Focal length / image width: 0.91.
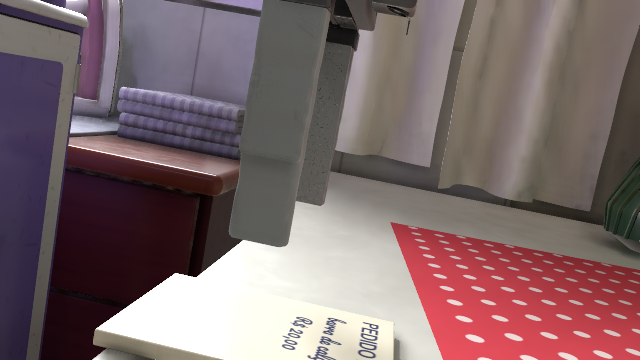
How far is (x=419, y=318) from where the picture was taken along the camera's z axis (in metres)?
0.39

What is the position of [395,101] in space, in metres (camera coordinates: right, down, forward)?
(0.148, -0.154, 1.146)

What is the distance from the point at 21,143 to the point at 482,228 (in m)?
0.58

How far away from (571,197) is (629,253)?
27.1 cm

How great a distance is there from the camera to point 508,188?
1.04 meters

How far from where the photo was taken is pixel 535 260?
0.66 metres

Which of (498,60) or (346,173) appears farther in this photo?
(346,173)

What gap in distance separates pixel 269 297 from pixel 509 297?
23.1cm

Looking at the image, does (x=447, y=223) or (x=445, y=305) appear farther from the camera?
(x=447, y=223)

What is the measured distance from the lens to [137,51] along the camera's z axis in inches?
47.55

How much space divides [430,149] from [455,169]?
0.204 ft

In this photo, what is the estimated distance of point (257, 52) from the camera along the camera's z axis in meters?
0.23

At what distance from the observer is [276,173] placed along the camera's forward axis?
0.769 ft

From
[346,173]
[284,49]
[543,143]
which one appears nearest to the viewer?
[284,49]

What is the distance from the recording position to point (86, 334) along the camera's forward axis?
79.9cm

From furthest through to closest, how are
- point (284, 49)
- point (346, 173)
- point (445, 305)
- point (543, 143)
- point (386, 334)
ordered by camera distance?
point (346, 173)
point (543, 143)
point (445, 305)
point (386, 334)
point (284, 49)

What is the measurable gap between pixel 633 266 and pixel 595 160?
0.39m

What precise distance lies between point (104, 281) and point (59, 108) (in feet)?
0.89

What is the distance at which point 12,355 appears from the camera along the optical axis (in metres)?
0.62

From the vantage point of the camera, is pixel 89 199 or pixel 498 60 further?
pixel 498 60

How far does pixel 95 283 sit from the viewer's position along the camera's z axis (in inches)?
31.08

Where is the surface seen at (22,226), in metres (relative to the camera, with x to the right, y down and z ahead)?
(-0.304, 0.047, 0.597)

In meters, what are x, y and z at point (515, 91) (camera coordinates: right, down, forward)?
(0.351, -0.159, 1.051)
